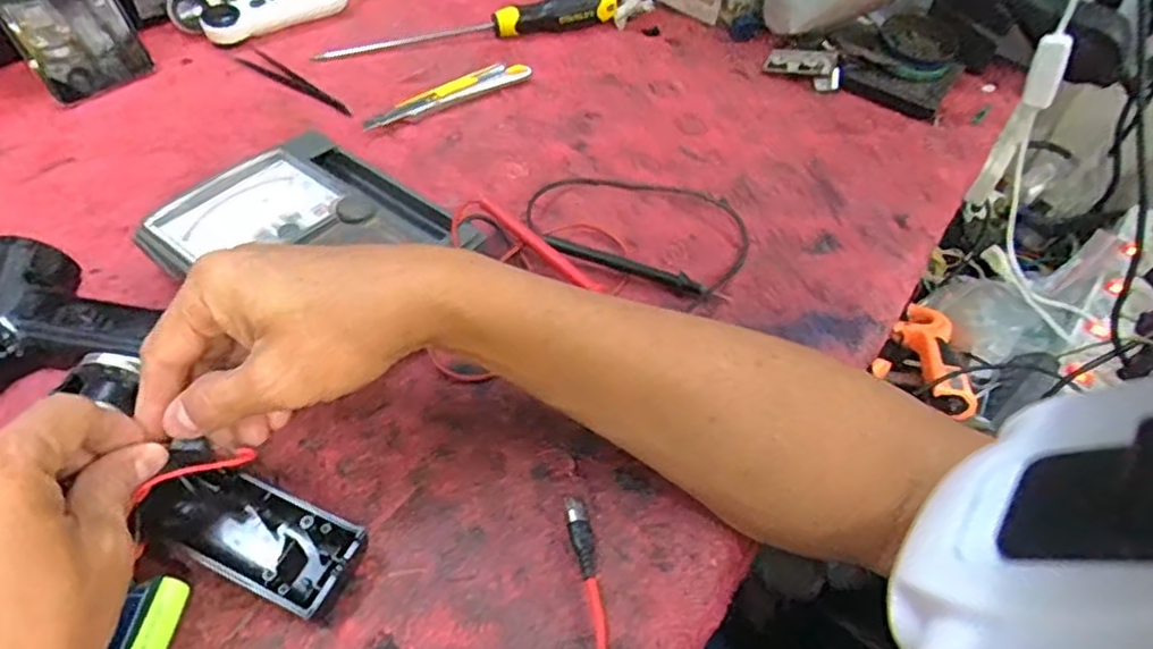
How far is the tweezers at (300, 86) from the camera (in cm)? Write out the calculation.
Edges: (238, 56), (350, 116)
True size parallel to the image plane ≈ 9.5 cm
Apparent size = √((350 − 238)² + (116 − 56)²) = 127 px
Focal length ≈ 710 px
Depth = focal length × true size / apparent size = 710 × 9.5 / 127 = 53.1 cm
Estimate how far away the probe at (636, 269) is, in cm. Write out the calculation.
Edges: (543, 235), (707, 293)
True size parallel to the image plane ≈ 10.3 cm
Apparent size = √((707 − 543)² + (293 − 235)²) = 174 px
Depth = focal length × true size / apparent size = 710 × 10.3 / 174 = 42.0 cm
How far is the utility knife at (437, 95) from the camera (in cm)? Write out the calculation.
Edges: (363, 125), (529, 66)
True size parallel to the image plane ≈ 13.0 cm
Apparent size = √((529 − 363)² + (125 − 66)²) = 176 px
Depth = focal length × true size / apparent size = 710 × 13.0 / 176 = 52.4 cm
